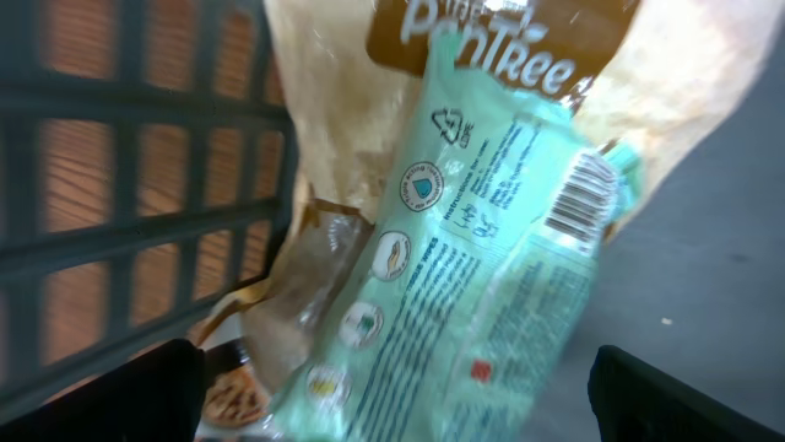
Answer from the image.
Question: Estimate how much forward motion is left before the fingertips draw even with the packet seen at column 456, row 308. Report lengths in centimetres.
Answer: 2.2cm

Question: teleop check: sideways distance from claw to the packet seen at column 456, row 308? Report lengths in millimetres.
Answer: right 19mm

